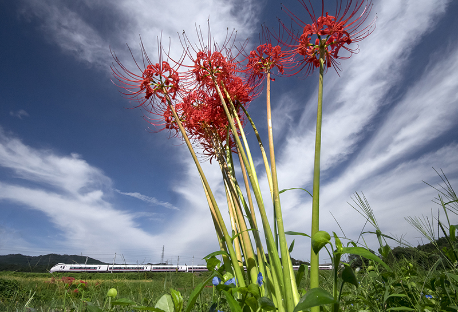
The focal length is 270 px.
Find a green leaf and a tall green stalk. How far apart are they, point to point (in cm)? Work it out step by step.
Green leaf: at (364, 254), depth ≈ 33.4 cm
Tall green stalk: at (278, 211), depth ≈ 53.4 cm
Gap in the image plane ≈ 7.0 cm
Depth gap = 53.4 − 33.4 = 20.0 cm
Total distance = √(gap in the image plane² + depth gap²) = √(7.0² + 20.0²) = 21.2 cm
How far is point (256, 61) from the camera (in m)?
0.795
